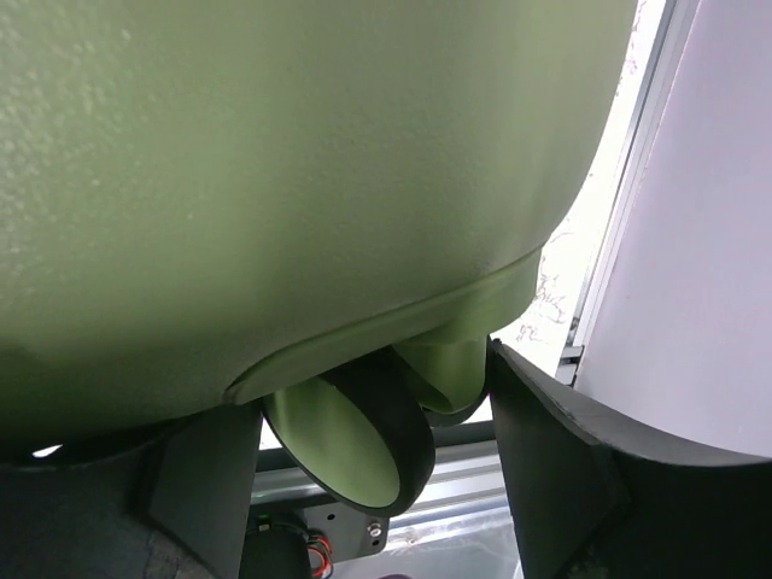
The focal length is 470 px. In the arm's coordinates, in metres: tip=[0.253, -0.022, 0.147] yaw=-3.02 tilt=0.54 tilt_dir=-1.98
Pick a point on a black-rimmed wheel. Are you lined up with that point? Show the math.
Black-rimmed wheel: at (351, 448)
Where the gripper would land: (377, 356)
Gap right in the image ≈ -0.016 m
Gap up in the image ≈ -0.007 m
Image right, in the arm's axes = (cos(yaw), sin(yaw)) = (cos(-3.02), sin(-3.02)) = (-0.993, -0.121)
Image up, in the arm's axes = (-sin(yaw), cos(yaw)) = (0.121, -0.993)
Move = gap right × image right + gap up × image up = -0.016 × (-0.993, -0.121) + (-0.007) × (0.121, -0.993) = (0.015, 0.009) m
Target = tip + move = (0.253, -0.022) + (0.015, 0.009) = (0.268, -0.013) m
Length of the move = √(0.015² + 0.009²) = 0.017 m
Lined up (within 0.02 m)? 0.017 < 0.02, so yes
